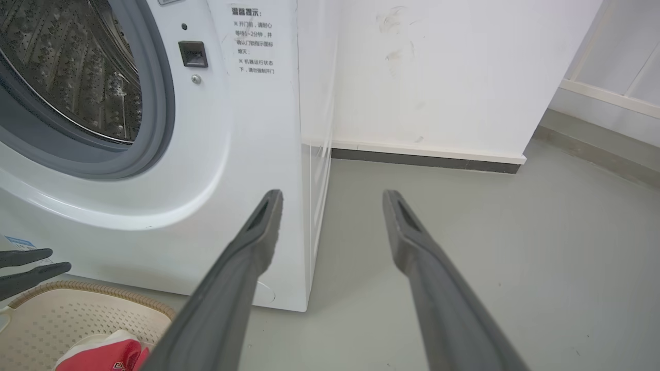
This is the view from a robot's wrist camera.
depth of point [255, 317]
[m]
roughly 0.509 m
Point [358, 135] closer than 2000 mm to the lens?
yes
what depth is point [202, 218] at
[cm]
roughly 34.4 cm
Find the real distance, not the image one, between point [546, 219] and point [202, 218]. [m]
roughly 0.906 m
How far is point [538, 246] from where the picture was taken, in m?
roughly 0.657 m
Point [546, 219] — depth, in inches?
roughly 28.8 in
